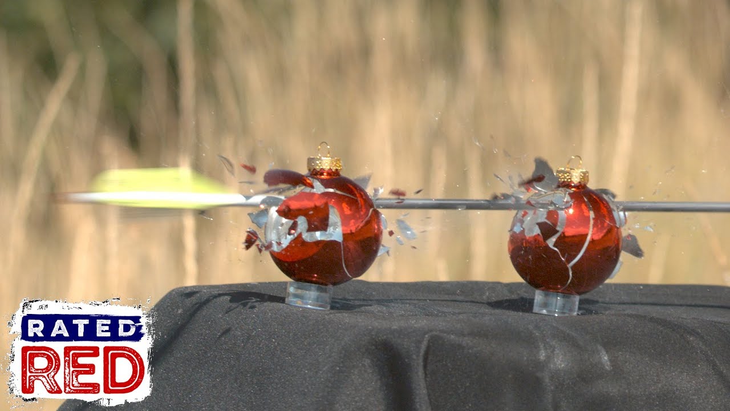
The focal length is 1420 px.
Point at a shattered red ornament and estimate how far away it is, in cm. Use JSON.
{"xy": [322, 230], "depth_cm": 77.8}
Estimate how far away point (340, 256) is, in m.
0.783
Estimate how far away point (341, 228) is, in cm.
78.1
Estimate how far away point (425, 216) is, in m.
0.898
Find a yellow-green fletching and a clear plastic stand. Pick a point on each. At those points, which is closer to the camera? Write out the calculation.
Yellow-green fletching: at (161, 189), depth ≈ 88.7 cm
Clear plastic stand: at (309, 294), depth ≈ 79.1 cm
Compare the depths: 79.1 < 88.7
Closer to the camera: clear plastic stand
